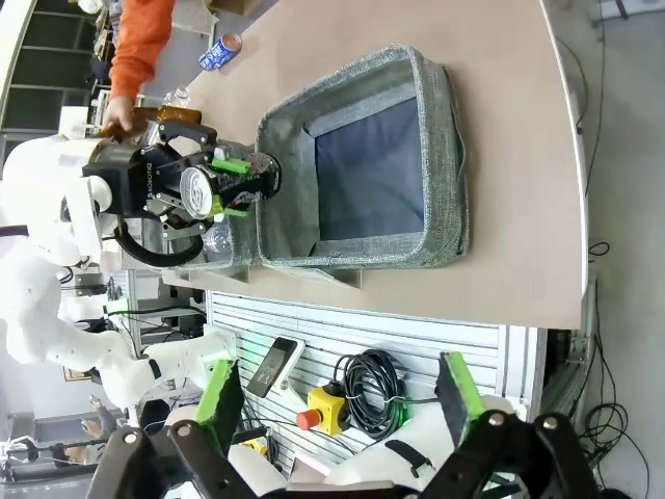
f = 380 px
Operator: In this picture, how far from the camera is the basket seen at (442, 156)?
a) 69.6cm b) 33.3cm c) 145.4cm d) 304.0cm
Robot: b
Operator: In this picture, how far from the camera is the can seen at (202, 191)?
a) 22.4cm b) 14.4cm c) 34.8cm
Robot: c
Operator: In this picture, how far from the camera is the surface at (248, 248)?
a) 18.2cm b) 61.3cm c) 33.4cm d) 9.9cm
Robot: b
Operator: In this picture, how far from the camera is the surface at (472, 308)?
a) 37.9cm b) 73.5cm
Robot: a
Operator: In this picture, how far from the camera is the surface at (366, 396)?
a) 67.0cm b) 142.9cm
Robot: a
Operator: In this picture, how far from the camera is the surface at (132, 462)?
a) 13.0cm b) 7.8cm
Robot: b
